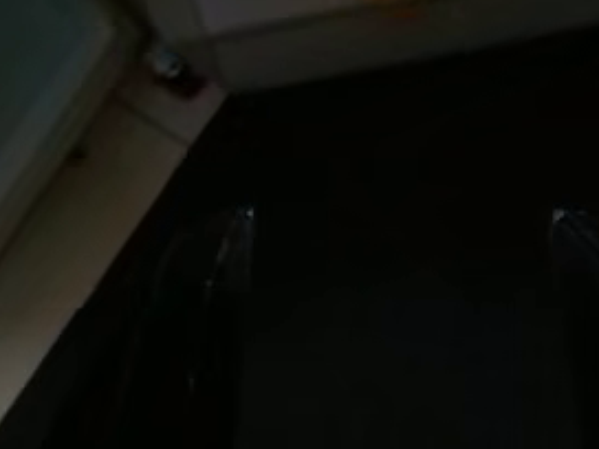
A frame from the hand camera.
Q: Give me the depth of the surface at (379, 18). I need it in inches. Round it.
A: 14 in
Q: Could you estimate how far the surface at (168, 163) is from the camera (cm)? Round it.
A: 69 cm
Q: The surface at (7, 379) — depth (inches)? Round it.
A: 27 in
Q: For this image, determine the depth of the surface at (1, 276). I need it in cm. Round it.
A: 69 cm
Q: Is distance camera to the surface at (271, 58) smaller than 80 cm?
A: yes
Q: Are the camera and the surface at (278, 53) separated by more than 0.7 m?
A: no
